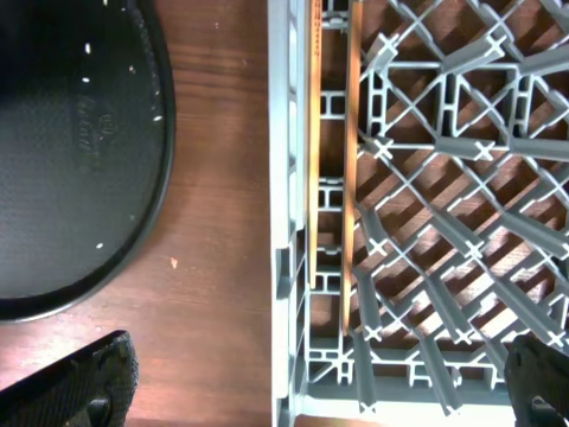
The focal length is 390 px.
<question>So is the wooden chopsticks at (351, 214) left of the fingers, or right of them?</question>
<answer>right</answer>
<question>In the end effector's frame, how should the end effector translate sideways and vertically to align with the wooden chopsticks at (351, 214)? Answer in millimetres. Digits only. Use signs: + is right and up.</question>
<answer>[26, -51]</answer>
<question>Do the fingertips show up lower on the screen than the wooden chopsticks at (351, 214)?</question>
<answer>yes</answer>
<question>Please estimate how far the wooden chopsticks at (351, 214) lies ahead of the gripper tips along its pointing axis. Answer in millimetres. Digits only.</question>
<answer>193</answer>
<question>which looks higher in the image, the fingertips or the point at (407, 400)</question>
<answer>the fingertips</answer>
